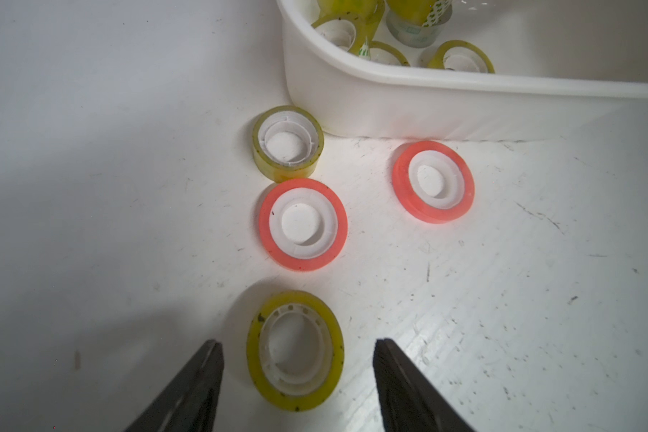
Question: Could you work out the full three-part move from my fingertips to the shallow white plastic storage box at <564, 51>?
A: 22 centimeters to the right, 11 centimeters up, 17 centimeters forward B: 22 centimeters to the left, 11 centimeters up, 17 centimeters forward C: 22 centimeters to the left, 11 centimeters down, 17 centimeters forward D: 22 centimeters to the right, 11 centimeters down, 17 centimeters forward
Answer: A: 22 centimeters to the right, 11 centimeters up, 17 centimeters forward

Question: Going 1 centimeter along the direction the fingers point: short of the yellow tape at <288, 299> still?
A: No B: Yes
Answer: B: Yes

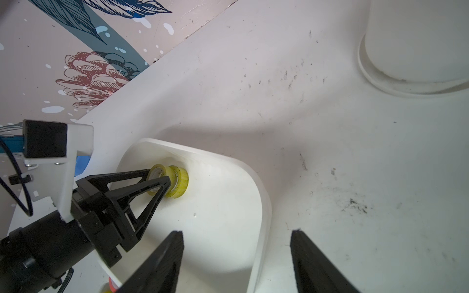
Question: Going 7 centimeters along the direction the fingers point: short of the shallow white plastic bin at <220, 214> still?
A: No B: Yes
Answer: B: Yes

